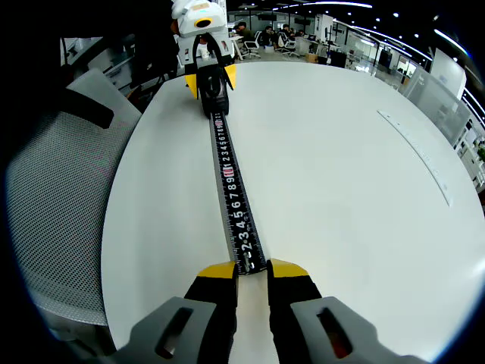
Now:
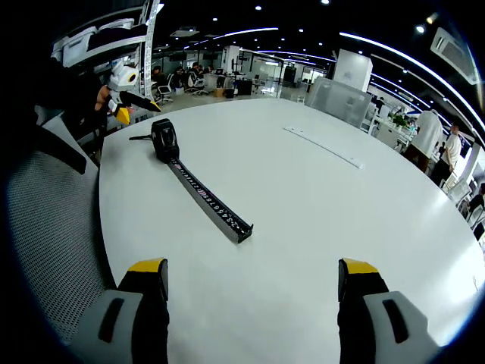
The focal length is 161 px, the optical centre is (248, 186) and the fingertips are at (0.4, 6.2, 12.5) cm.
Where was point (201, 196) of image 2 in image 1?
[223, 174]
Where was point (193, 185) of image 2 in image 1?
[222, 155]
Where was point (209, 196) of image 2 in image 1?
[235, 175]
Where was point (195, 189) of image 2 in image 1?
[221, 163]
